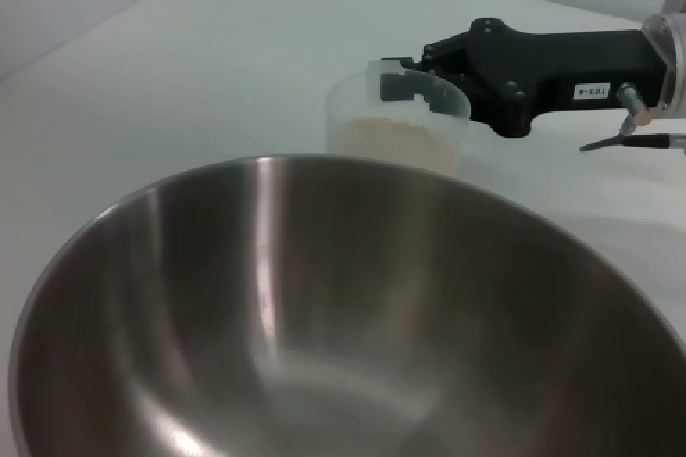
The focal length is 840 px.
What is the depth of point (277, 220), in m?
0.371
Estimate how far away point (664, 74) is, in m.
0.434
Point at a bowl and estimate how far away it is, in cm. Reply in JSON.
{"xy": [268, 320], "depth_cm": 37.6}
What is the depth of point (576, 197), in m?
0.516
